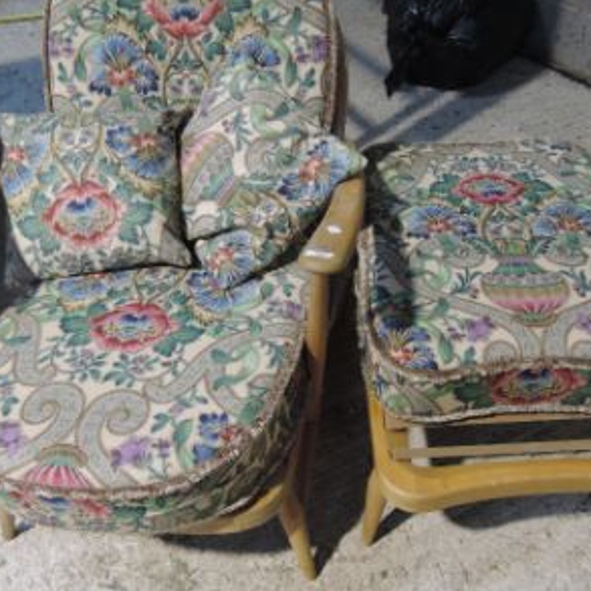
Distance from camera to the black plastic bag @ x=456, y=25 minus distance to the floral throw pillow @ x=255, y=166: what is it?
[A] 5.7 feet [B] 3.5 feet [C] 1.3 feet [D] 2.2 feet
B
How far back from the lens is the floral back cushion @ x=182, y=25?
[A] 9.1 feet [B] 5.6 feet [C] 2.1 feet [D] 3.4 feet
B
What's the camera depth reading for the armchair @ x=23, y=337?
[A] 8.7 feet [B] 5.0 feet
B
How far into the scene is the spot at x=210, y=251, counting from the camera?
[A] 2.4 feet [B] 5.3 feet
B
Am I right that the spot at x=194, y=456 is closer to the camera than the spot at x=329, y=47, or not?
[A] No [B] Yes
B
